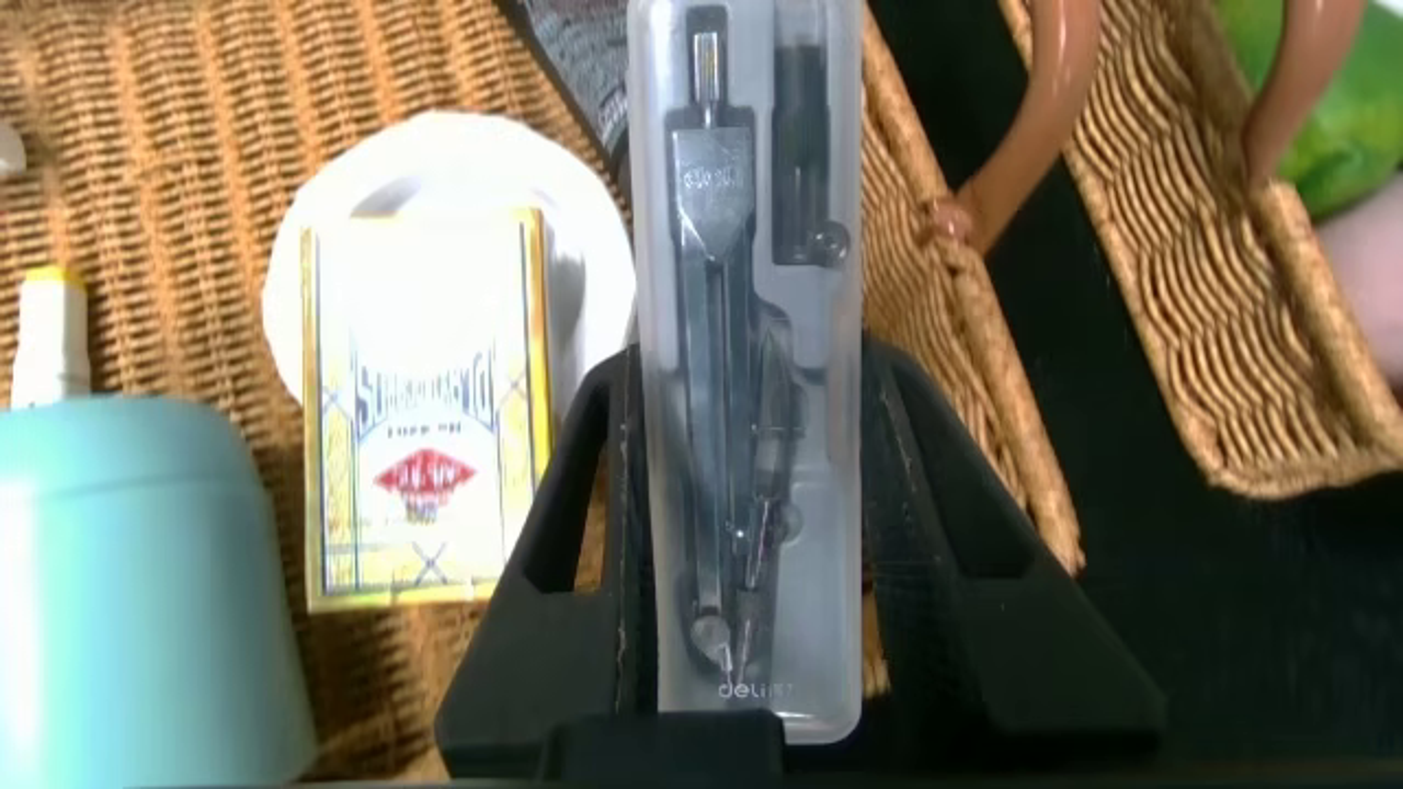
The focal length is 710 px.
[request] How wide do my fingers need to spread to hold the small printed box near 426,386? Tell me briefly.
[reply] I'd say 6.0 cm.
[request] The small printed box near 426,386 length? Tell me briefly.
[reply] Maybe 9.5 cm.
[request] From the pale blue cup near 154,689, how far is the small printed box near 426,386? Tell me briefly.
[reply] About 8.5 cm, straight-line.
